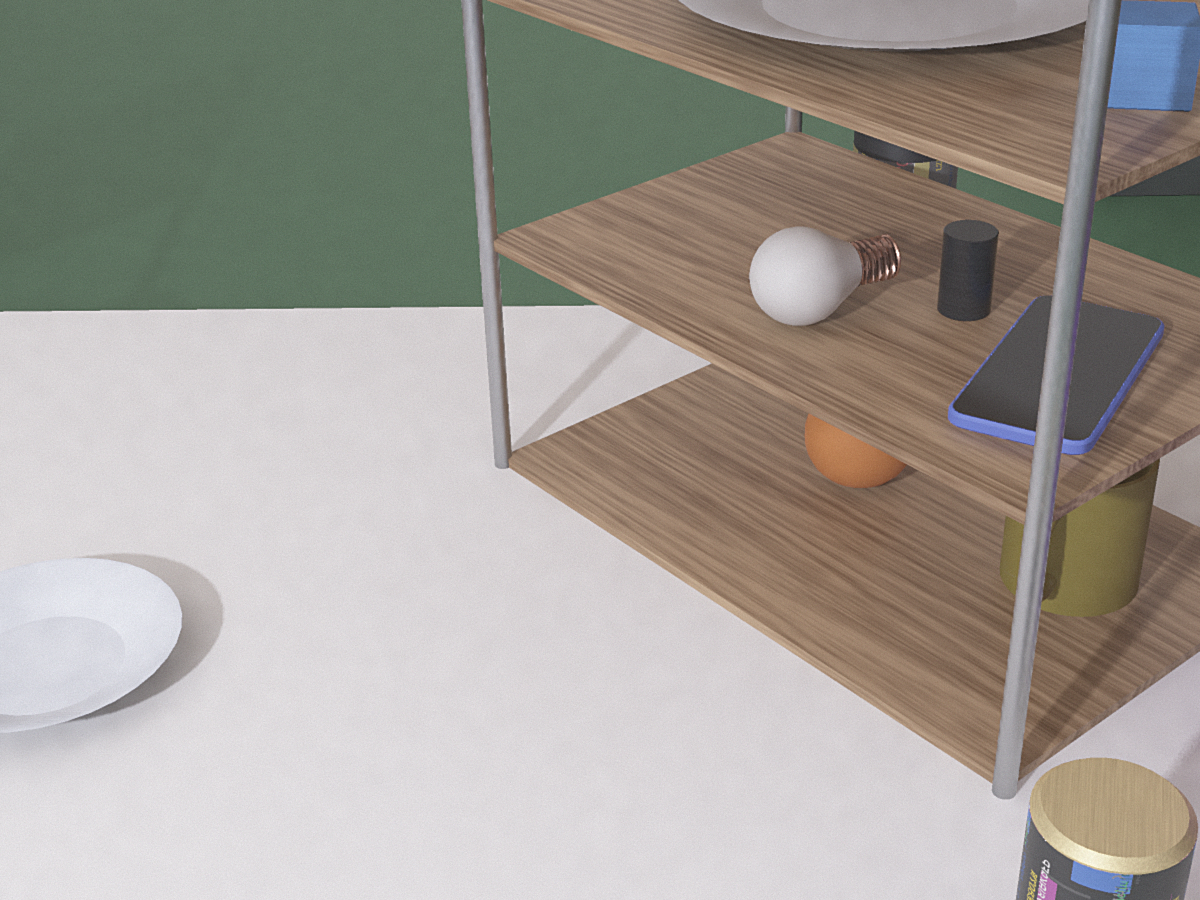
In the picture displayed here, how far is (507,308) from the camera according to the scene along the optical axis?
1.35 meters

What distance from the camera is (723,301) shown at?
0.98 metres

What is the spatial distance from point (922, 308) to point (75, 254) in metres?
2.89

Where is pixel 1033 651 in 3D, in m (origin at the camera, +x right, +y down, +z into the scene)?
(0.209, 0.097, 0.816)

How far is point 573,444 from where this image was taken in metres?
1.16

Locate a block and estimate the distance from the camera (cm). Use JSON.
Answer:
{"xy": [1156, 56], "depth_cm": 76.2}

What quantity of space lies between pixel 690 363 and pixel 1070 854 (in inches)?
25.63

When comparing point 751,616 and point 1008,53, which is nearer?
point 1008,53

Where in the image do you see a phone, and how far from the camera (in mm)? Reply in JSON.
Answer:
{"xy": [1094, 380], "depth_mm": 873}

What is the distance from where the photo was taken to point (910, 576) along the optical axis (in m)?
1.02

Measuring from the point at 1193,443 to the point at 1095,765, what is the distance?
505 mm

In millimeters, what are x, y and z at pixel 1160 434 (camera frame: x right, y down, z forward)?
(278, -8, 842)

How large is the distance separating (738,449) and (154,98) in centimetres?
353.9

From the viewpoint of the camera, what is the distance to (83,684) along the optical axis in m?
0.96

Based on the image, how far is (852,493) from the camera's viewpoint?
3.603 feet

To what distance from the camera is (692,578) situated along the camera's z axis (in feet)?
3.36

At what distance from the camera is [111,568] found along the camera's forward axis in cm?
102.6

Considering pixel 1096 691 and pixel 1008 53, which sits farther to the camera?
pixel 1096 691

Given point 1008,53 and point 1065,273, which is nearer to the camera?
point 1065,273
